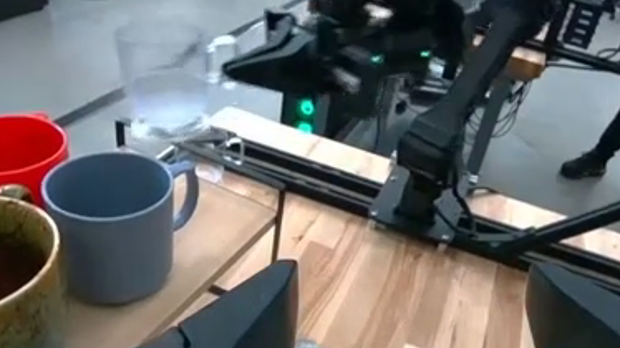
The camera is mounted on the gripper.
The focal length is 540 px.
(1) Tell me the distance from the viewpoint to pixel x=295, y=275. Report lengths in cm.
Solution: 10.2
(2) What is the Euclidean distance between pixel x=506, y=241 and pixel x=458, y=333? Report lengths in cm.
Solution: 18.3
(3) From where the camera is, is pixel x=363, y=242 the more distant one compared to pixel x=65, y=110? Write 1 for yes and 0 for no.
Solution: 0
(4) which one closer to camera, pixel x=458, y=333 or pixel x=506, y=241?
Solution: pixel x=458, y=333
(5) Calculate the distance from pixel x=363, y=242 to pixel x=430, y=136. Report lengths in cm.
Solution: 17.7
